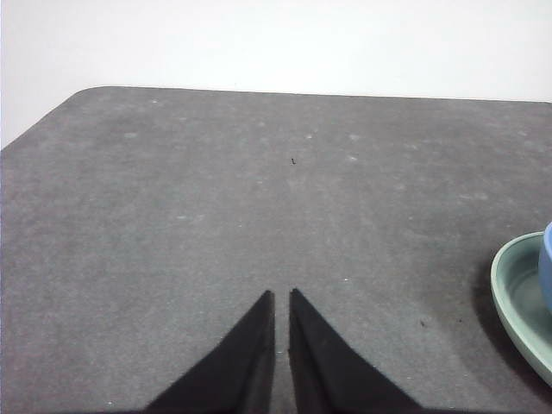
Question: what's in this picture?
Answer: a mostly empty dark grey tabletop against a white background, with a green dish holding something blue partly in view on the right and dark gripper fingers at the bottom.

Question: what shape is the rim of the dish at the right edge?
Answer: round and curved

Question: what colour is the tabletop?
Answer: it's a dark grey.

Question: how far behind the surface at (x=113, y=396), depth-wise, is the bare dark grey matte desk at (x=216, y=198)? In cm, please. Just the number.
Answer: 18.1

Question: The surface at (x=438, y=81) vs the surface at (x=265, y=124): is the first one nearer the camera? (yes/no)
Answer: no

